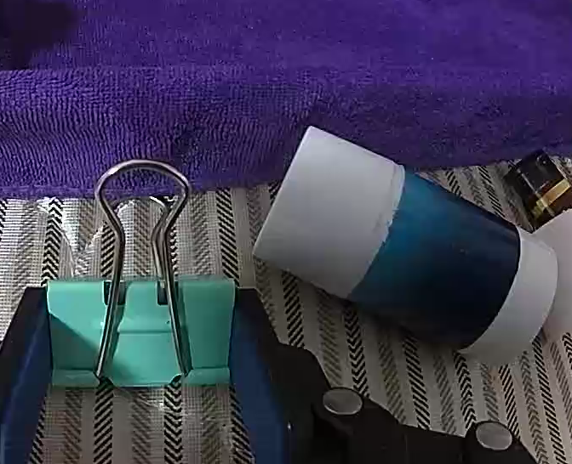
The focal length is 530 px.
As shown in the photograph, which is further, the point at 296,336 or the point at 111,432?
the point at 296,336

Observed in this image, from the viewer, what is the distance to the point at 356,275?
0.390 ft

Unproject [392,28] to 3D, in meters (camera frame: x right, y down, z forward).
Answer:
(0.047, -0.080, 0.199)

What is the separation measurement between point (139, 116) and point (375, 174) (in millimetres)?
56

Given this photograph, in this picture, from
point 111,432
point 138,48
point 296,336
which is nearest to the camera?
point 111,432

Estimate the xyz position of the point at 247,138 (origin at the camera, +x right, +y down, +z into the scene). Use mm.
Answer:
(-10, -24, 130)

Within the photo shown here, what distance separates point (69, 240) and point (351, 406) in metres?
0.09

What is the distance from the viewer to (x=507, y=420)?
5.31 inches

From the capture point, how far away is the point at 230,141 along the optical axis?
130 mm

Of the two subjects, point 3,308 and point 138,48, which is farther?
point 138,48

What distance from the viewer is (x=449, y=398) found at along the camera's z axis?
134 mm

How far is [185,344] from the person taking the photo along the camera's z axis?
11.3 cm

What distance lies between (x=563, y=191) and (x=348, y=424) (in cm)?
13.6

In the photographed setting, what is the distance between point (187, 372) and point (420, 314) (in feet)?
0.18

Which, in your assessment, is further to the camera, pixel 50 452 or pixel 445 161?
pixel 445 161

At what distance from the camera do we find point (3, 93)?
0.332 feet

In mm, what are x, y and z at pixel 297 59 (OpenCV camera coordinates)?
(6, -59, 175)

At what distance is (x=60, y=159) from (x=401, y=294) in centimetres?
8.9

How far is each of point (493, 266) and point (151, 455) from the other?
0.290 feet

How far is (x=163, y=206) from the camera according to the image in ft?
0.45

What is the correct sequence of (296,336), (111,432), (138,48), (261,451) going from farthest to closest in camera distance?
1. (138,48)
2. (296,336)
3. (111,432)
4. (261,451)

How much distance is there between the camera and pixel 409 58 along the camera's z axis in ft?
0.63

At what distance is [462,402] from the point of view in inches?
5.28
